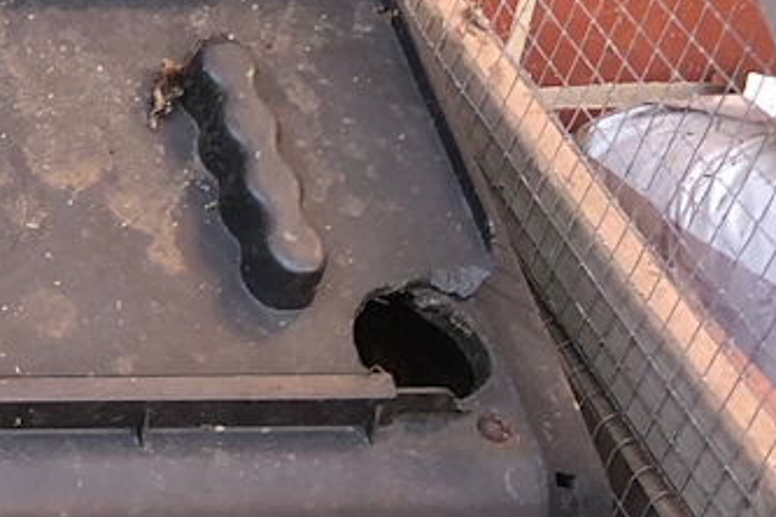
**Question:** Would you mind estimating how wide the plastic handle on lid is? Reply in plain English.
**Answer:** I'd say 3.5cm.

